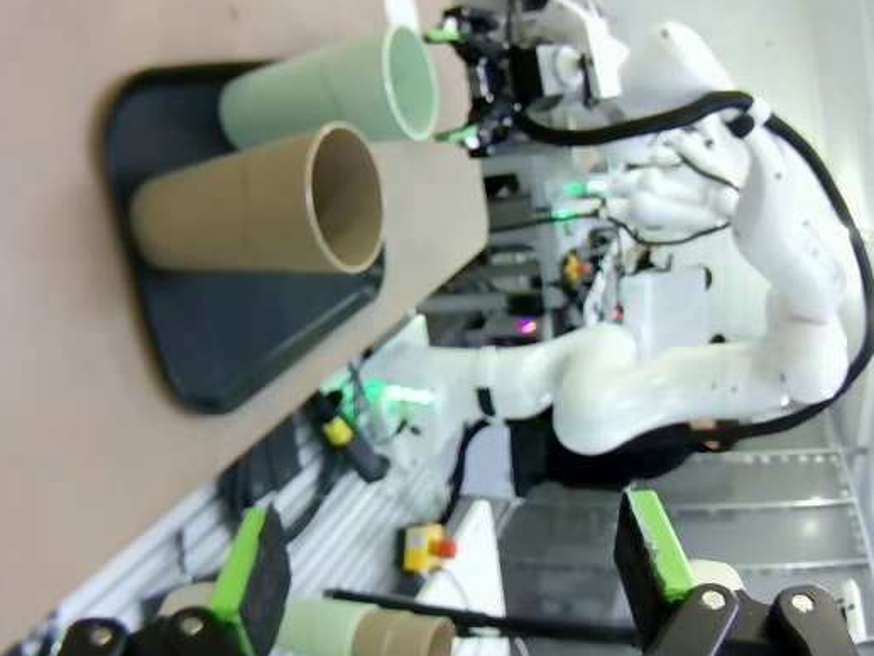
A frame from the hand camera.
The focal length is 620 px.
| object width the tan cup at pixel (x=293, y=203) | 3 in. |
| the tan cup at pixel (x=293, y=203) depth | 12 in. |
